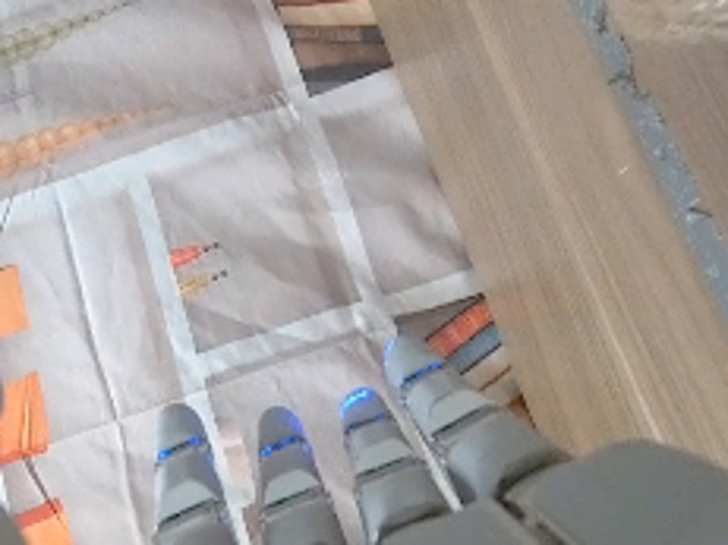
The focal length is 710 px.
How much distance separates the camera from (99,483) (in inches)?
18.68

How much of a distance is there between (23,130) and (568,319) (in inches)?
18.34

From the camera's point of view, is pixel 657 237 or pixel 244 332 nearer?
pixel 657 237

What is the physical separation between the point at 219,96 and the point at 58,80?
0.478 ft

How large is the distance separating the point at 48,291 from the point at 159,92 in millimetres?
186

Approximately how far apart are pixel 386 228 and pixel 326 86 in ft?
0.43

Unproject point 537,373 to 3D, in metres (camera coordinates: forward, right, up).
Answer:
(0.486, 0.113, -0.065)

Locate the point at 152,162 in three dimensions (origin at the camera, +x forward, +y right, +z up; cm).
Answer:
(59.0, -17.8, 8.2)

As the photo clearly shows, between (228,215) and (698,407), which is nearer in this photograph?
(698,407)

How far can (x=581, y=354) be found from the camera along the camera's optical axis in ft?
1.35

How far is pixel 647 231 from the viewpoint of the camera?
0.32m

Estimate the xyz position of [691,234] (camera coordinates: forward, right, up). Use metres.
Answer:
(0.292, 0.122, 0.010)

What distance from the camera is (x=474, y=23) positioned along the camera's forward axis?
44.3 centimetres

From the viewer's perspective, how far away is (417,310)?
1.795 ft

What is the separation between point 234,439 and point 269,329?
0.274ft

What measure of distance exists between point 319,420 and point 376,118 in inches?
9.57

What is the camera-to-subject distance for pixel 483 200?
0.50m

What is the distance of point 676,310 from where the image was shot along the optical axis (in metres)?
0.31

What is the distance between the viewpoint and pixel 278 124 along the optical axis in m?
0.61

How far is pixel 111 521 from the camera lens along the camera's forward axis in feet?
1.52
